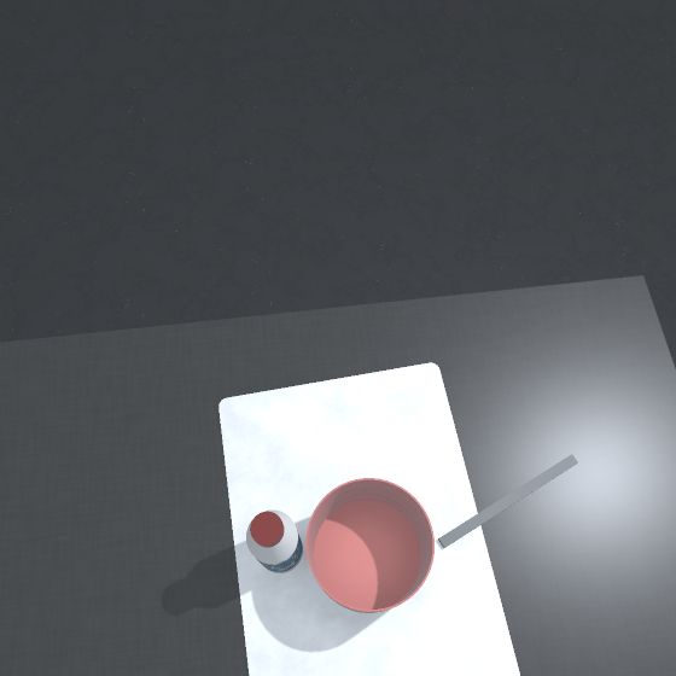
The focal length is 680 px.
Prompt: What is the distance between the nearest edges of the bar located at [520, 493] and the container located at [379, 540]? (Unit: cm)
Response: Approx. 2.0cm

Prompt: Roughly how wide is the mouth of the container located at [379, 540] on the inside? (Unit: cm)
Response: Approx. 12.2cm

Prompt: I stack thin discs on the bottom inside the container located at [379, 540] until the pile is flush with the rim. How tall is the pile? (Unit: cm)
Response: Approx. 8.9cm

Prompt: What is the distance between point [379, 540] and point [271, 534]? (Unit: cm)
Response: Approx. 18.1cm

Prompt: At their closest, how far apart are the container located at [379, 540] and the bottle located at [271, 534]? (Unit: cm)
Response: Approx. 0.8cm

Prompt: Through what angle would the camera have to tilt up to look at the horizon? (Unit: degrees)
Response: Approx. 65°

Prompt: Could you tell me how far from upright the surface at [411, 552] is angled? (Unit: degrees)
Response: Approx. 90°

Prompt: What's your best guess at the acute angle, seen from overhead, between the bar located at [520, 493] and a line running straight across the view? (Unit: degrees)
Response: Approx. 31°

